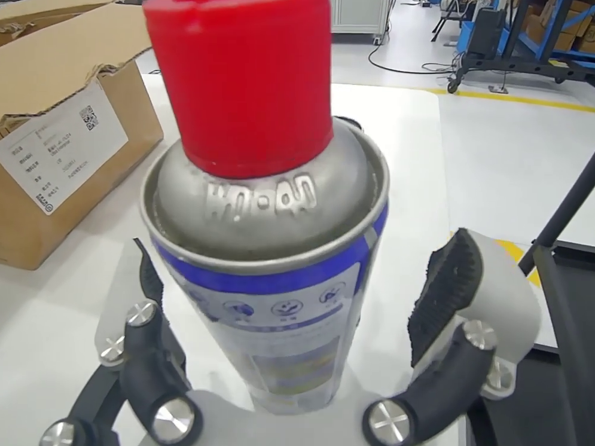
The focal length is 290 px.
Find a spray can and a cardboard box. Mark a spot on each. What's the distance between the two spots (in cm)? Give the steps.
Spray can: pixel (265, 211), depth ≈ 6.0 cm
Cardboard box: pixel (31, 130), depth ≈ 22.6 cm
Difference in the image plane ≈ 23.0 cm
Depth difference = 22.6 - 6.0 = 16.6 cm
Distance = √(difference in the image plane² + depth difference²) = √(23.0² + 16.6²) = 28.4 cm
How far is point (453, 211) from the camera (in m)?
1.190
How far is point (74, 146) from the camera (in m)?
0.265
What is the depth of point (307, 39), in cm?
4.9
